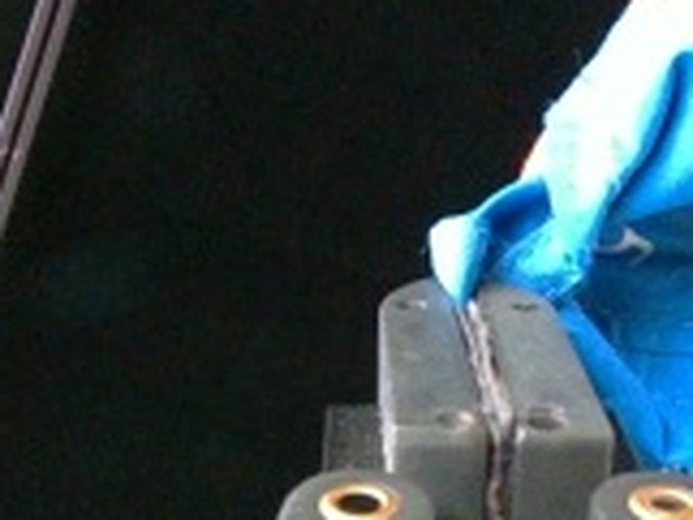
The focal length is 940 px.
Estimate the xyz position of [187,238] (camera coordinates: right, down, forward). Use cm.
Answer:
(-18.4, -2.4, 109.7)

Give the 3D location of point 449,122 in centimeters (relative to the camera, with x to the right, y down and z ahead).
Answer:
(12.4, -16.3, 111.9)

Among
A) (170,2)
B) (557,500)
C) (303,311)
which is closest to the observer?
(557,500)

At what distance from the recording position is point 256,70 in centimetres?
105.8

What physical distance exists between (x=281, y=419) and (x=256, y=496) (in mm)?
116

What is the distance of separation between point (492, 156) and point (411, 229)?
134 millimetres

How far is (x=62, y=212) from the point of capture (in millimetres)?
1056

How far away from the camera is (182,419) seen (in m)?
1.164

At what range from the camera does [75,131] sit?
40.72 inches

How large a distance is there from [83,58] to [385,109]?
0.339 meters

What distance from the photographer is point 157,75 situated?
40.81 inches

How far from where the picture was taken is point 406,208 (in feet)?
3.747

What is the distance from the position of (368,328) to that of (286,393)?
0.132m

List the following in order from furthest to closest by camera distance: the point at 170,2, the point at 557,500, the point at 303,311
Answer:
the point at 303,311, the point at 170,2, the point at 557,500

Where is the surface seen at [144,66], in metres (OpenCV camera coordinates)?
(-0.218, -0.209, 1.031)

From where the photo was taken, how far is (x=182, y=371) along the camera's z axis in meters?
1.145

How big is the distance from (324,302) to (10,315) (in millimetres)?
366

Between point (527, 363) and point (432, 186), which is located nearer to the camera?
point (527, 363)

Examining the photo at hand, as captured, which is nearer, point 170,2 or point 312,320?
point 170,2

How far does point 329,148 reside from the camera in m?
1.101

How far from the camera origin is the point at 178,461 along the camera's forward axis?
1180 millimetres

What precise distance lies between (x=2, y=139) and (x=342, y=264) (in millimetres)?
409
